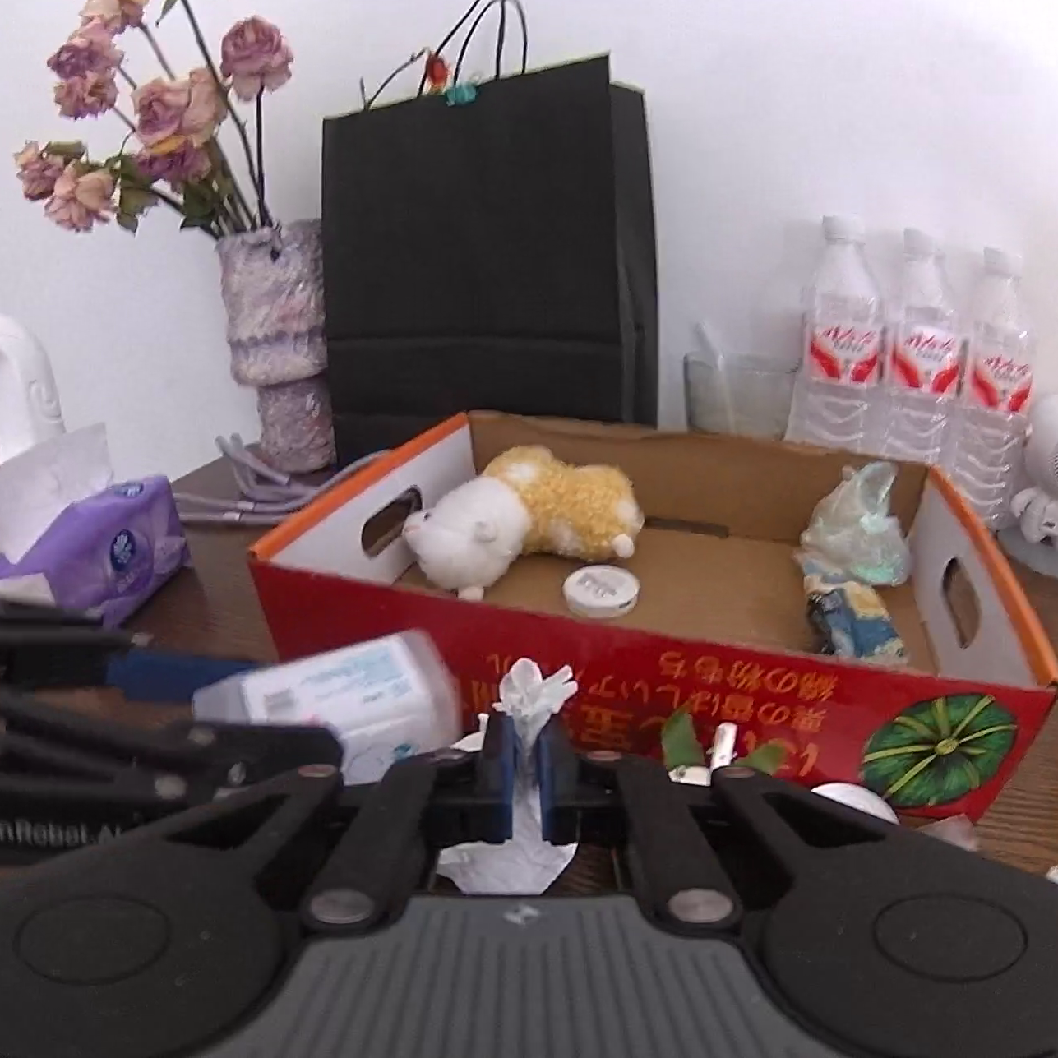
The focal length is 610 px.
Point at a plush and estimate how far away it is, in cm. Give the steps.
Position in the image: (533, 503)
Opposite edges: (411, 548), (632, 486)
Size in the image = √((632 - 411)² + (548 - 486)²) = 230 px
Actual size ≈ 13.2 cm
Depth = focal length × actual size / size in the image = 610 × 13.2 / 230 = 35.0 cm
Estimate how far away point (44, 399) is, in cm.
35.3
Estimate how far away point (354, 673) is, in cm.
18.9
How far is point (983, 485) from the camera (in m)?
0.35
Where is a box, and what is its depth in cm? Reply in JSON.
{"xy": [949, 707], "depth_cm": 16.2}
